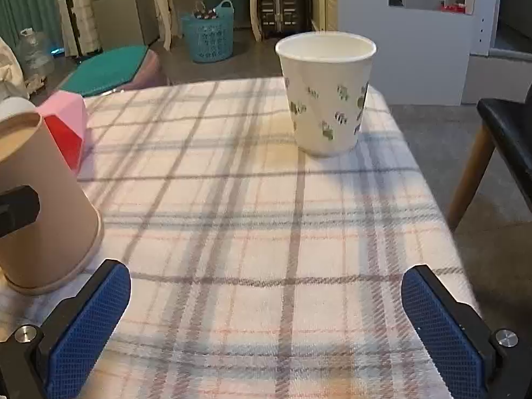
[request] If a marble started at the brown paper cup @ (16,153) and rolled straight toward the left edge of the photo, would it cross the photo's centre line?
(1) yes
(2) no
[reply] (2)
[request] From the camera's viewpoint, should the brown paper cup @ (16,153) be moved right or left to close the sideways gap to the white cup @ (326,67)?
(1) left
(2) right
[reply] (2)
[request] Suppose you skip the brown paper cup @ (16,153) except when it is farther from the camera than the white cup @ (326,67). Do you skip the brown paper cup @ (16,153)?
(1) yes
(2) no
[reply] (1)
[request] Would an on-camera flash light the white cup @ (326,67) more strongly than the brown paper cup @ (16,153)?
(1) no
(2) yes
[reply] (1)
